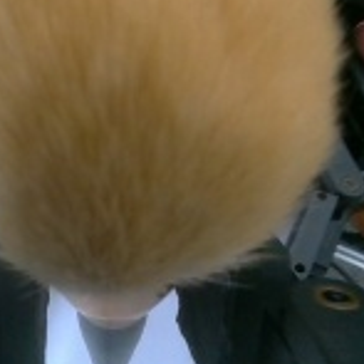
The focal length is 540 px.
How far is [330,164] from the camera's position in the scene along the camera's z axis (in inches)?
7.55

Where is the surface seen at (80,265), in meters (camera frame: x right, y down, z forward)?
(-0.012, 0.010, 0.062)

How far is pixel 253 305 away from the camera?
0.084 metres

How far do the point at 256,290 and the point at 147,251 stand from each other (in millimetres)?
27

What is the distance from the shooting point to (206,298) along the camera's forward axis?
3.57 inches

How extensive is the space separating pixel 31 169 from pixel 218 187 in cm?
2.1

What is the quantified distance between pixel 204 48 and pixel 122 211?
1.9cm

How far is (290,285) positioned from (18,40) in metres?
0.054

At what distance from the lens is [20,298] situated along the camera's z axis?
7.8 cm

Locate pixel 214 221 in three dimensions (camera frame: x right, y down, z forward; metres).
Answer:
(0.003, 0.005, 0.063)

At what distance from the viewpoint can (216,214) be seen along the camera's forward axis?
63mm

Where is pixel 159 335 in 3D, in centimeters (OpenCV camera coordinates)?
(-1.3, 8.1, 28.9)

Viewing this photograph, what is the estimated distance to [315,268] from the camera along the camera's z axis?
177 millimetres

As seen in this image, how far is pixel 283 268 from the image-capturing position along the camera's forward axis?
8.7cm

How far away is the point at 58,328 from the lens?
0.263m

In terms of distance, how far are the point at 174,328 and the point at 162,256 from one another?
0.797 feet

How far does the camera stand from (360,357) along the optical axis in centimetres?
6.8
